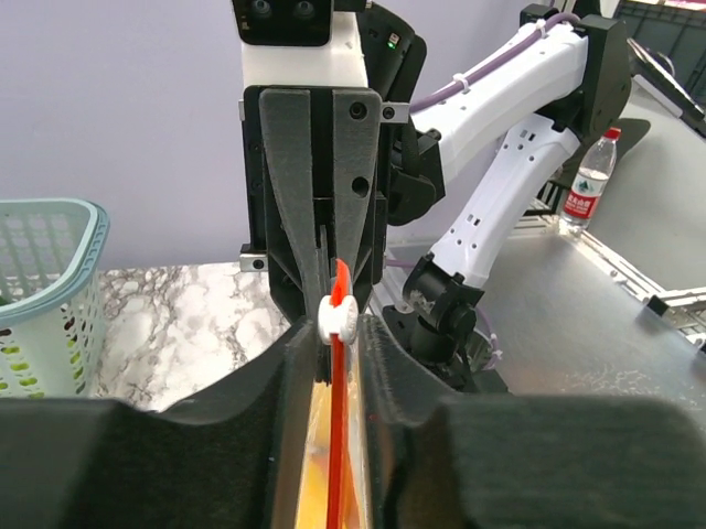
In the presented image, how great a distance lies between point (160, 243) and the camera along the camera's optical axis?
69.1 cm

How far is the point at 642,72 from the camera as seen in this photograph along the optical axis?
55.0 cm

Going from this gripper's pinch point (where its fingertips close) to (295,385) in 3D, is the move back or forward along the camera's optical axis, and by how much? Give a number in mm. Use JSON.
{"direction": "back", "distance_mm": 61}

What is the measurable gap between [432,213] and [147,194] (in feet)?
1.645

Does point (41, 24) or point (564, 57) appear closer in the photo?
point (564, 57)

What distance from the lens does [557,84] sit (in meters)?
0.390

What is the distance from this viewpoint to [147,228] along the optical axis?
2.203 ft

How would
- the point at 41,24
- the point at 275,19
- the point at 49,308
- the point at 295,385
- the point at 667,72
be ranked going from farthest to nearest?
the point at 667,72, the point at 41,24, the point at 49,308, the point at 275,19, the point at 295,385

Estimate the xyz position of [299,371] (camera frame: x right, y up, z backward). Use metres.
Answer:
(-0.013, -0.023, -0.097)

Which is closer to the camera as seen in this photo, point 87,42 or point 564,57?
point 564,57

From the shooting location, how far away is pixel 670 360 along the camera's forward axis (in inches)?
25.96

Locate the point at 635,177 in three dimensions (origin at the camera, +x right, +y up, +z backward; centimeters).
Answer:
(147.2, 48.8, -226.0)

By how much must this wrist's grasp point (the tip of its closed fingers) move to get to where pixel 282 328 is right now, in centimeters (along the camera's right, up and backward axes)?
(-9.6, -6.3, -45.5)

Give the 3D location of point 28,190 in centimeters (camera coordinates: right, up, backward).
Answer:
(-45.2, 11.0, -58.6)

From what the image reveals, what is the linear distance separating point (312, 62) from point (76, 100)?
0.504m

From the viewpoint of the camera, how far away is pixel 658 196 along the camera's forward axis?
7.100ft

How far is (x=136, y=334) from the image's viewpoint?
0.555 metres

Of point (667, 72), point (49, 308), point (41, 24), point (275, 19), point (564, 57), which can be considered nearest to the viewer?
point (275, 19)

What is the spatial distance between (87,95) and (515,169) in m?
0.533

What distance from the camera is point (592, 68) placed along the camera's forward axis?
38.9 centimetres

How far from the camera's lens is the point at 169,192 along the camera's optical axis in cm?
65.0

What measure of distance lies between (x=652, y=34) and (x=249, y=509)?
264.9cm

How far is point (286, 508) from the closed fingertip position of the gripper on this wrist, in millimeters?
76

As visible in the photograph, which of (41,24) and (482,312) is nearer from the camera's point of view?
(41,24)

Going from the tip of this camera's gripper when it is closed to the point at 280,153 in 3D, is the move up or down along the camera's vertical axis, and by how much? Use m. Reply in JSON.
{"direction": "up", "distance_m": 0.068}

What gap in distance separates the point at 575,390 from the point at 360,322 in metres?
0.557

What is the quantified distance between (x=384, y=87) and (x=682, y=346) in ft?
2.308
